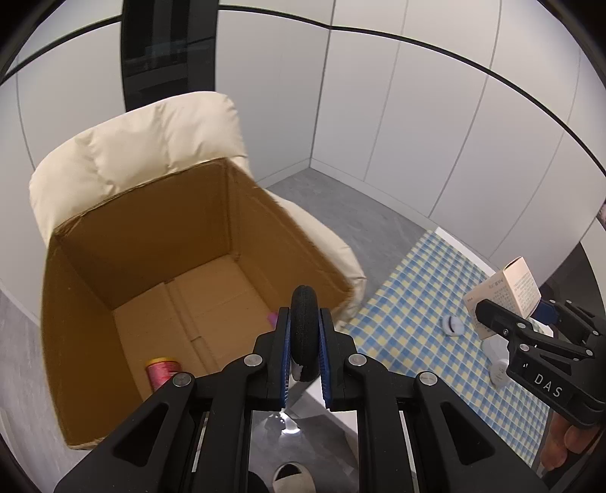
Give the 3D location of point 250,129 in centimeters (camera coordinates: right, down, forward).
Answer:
(-24.9, -62.8, 100.5)

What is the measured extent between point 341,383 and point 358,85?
4.666 feet

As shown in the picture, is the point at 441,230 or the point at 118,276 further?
the point at 441,230

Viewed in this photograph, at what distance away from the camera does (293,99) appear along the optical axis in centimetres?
107.6

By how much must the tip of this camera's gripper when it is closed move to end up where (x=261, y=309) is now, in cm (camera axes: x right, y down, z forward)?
(-7.0, 5.8, 27.2)

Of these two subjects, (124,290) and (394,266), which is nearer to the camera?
(124,290)

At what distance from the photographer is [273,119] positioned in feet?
3.53

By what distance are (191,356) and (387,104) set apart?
1357 mm

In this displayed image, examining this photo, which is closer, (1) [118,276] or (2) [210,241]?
(1) [118,276]

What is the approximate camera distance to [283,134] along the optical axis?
1212 millimetres

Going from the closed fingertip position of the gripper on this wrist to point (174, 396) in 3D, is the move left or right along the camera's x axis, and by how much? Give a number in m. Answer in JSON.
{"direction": "left", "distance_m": 0.040}

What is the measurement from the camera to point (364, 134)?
1.20m

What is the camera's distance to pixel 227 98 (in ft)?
1.40

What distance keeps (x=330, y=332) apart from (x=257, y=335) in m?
0.30

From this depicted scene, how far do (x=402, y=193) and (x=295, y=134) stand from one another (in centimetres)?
73.9

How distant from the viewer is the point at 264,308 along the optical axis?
0.41m

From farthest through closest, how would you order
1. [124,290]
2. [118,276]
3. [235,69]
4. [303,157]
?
[303,157] → [235,69] → [124,290] → [118,276]

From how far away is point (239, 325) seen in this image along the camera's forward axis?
37.5 centimetres

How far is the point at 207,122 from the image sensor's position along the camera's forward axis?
41.0 cm

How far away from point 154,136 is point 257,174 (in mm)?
907

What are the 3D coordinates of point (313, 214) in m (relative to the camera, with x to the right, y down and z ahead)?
(0.065, -0.232, 1.262)

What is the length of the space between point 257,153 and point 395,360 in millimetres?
1162

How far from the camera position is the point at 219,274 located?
43.3 cm

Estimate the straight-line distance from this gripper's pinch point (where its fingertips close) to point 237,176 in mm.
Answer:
252

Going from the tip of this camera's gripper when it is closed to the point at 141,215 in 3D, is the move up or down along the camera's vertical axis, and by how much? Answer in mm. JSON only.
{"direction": "up", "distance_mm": 95}

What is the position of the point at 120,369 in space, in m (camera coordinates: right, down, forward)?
(-0.281, 0.174, 0.247)

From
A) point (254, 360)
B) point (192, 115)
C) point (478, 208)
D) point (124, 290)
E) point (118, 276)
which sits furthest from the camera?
point (478, 208)
